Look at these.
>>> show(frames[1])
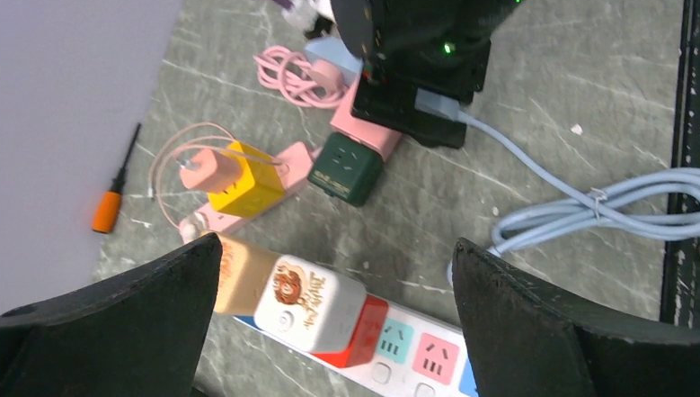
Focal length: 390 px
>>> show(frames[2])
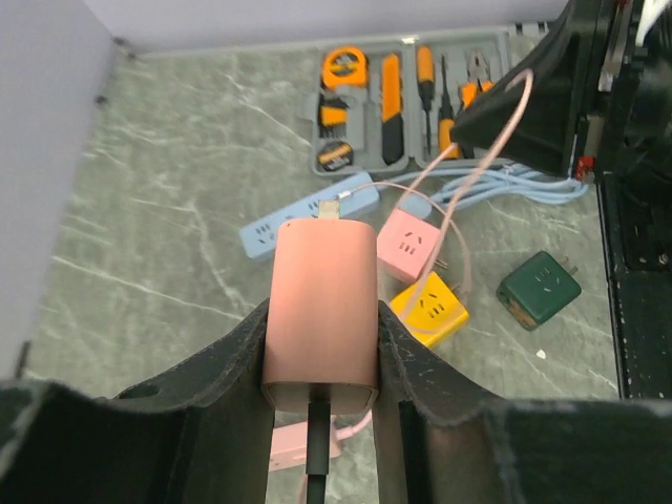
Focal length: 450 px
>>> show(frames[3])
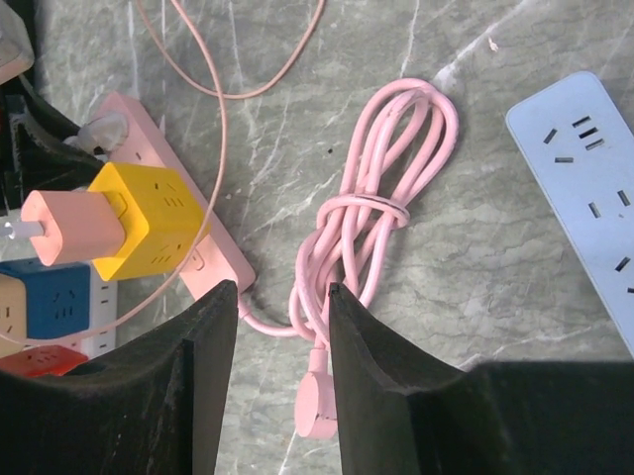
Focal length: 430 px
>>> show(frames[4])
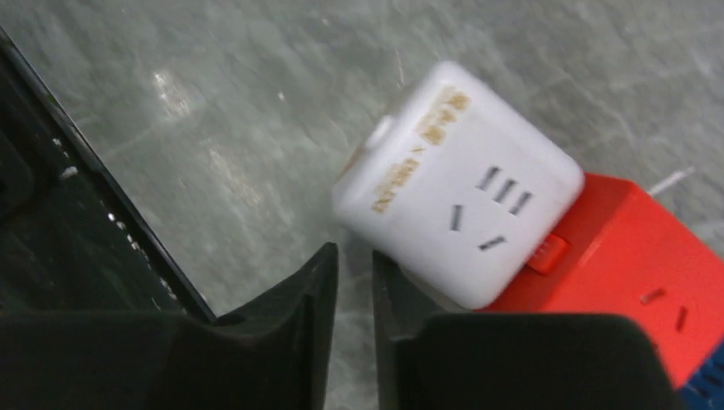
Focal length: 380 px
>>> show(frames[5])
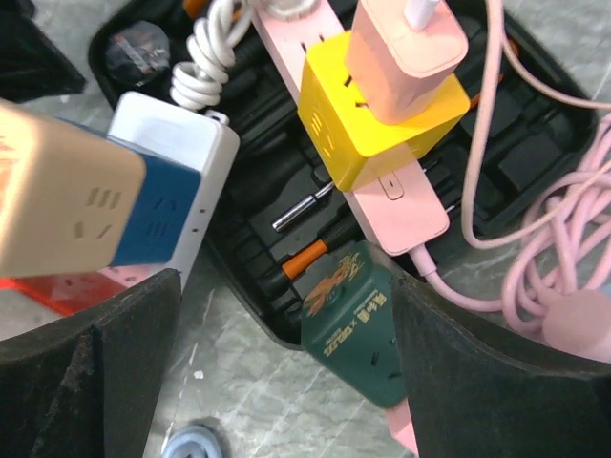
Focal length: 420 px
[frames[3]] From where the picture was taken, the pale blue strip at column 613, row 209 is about twenty-one centimetres away.
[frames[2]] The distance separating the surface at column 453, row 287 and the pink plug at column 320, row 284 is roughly forty-two centimetres.
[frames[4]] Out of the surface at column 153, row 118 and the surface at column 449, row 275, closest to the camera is the surface at column 449, row 275.
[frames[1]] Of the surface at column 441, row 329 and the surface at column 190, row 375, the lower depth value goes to the surface at column 190, row 375.
